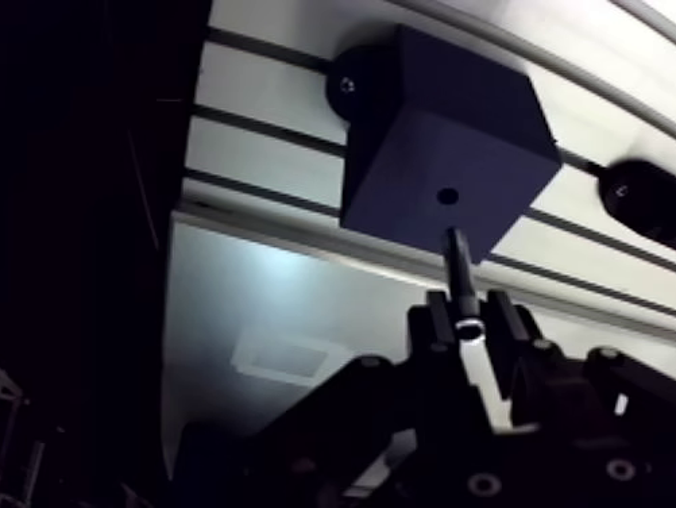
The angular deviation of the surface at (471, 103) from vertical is 2°.
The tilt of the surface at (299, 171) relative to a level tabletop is 0°.
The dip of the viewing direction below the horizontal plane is 39°.
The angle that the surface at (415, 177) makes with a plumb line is 88°.
